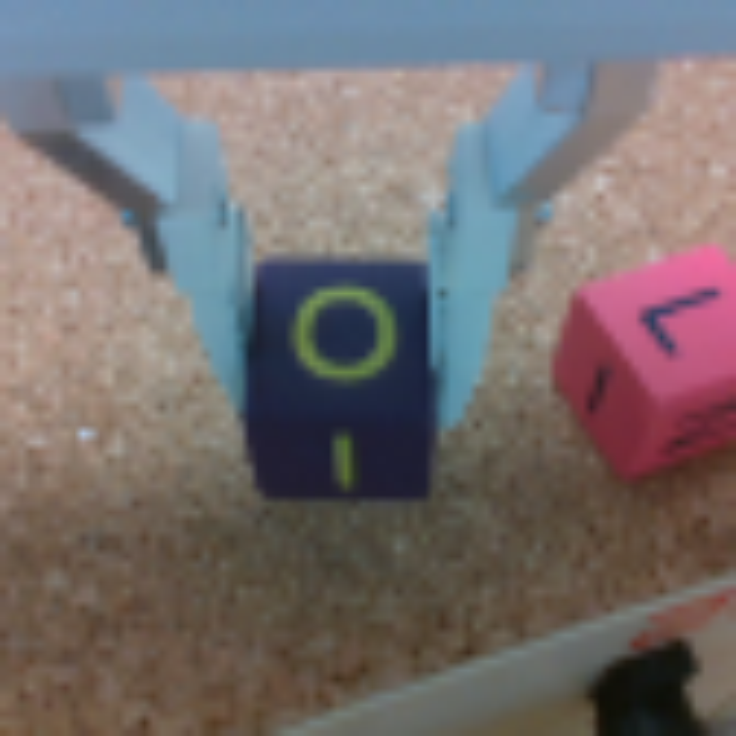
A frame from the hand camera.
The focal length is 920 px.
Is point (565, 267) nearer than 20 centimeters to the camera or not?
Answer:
Nope.
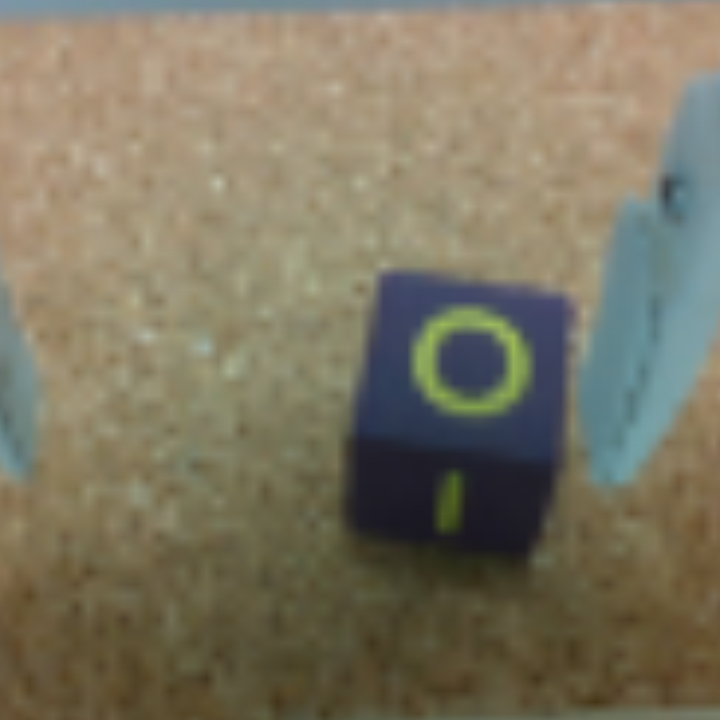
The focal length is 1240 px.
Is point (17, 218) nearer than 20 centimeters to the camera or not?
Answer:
Nope.
